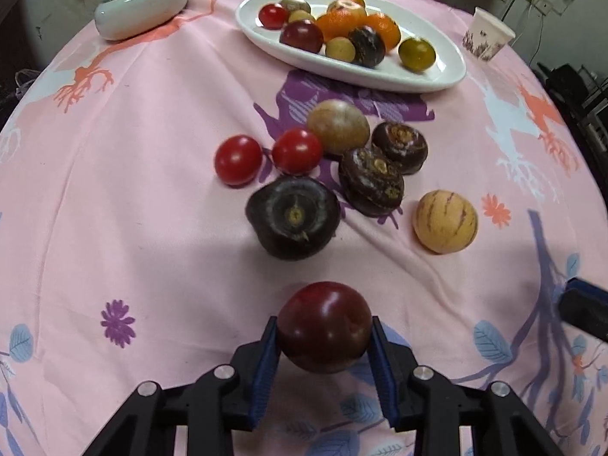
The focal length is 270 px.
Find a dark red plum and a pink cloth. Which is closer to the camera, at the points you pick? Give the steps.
Dark red plum: pixel (325, 326), depth: about 9.6 cm
Pink cloth: pixel (107, 222), depth: about 12.8 cm
Compare the depths: 9.6 < 12.8
Closer: dark red plum
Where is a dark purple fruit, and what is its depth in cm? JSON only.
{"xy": [293, 216], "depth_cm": 13.3}
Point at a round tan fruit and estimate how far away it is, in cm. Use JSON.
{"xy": [338, 126], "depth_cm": 14.4}
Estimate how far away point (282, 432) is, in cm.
11.8
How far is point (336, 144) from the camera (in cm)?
14.9
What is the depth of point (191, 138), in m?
0.15
